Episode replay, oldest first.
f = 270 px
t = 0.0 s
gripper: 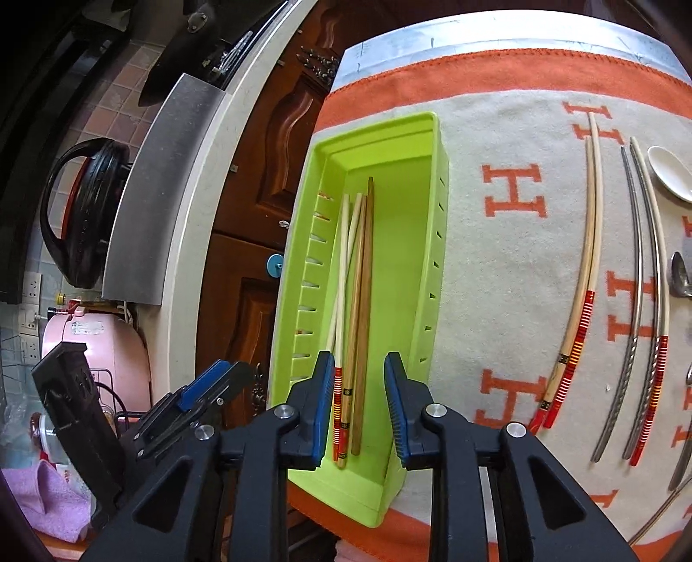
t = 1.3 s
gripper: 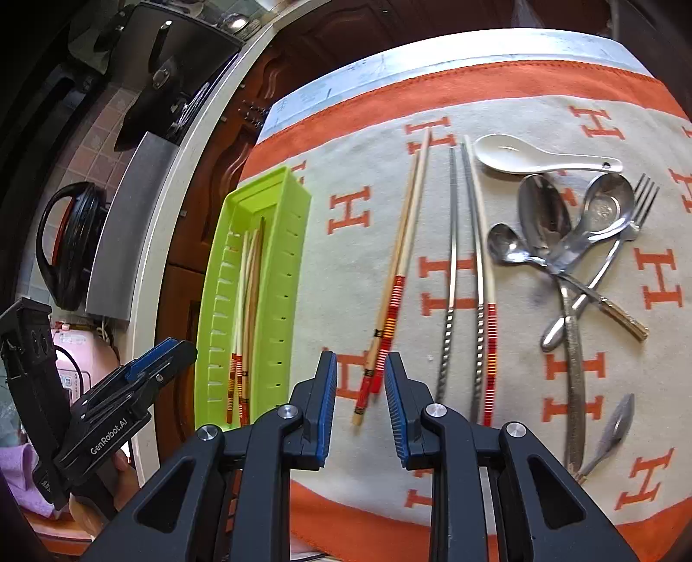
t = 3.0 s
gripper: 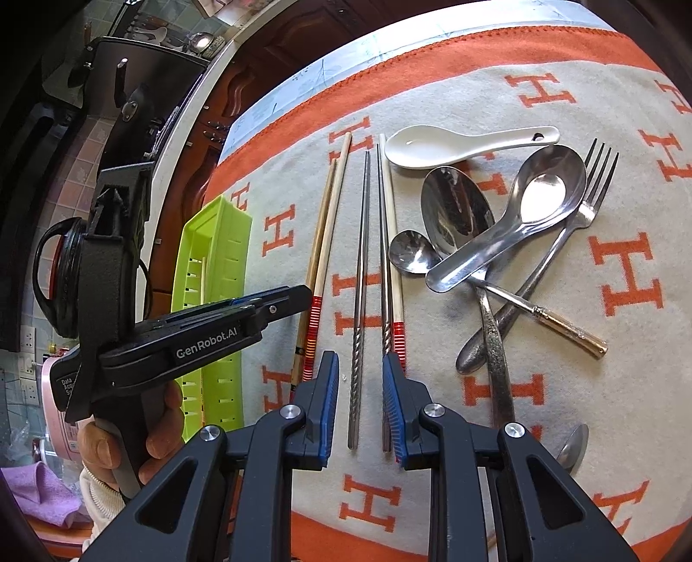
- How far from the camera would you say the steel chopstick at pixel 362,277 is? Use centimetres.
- The range from the camera to the steel chopstick at pixel 362,277 is 17.9 cm.
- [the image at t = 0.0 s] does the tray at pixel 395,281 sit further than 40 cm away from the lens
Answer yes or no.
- no
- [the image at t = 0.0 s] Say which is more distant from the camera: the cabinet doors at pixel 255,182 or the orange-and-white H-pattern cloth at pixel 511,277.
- Measured from the camera, the farther of the cabinet doors at pixel 255,182 and the orange-and-white H-pattern cloth at pixel 511,277 is the cabinet doors.
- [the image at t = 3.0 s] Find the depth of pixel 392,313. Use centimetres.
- The depth of pixel 392,313 is 16.1 cm.
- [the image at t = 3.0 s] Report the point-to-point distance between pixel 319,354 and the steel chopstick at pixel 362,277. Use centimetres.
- The 3D distance between pixel 319,354 and the steel chopstick at pixel 362,277 comes to 6.6 cm.
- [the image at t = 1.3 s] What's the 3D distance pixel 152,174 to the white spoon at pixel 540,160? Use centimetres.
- A straight line from pixel 152,174 to the white spoon at pixel 540,160 would be 57.1 cm long.
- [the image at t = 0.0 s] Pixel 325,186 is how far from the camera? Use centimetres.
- The camera sees pixel 325,186 at a depth of 22.4 cm.
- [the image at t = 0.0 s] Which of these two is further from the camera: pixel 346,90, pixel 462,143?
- Between pixel 346,90 and pixel 462,143, the one lying at greater depth is pixel 346,90.
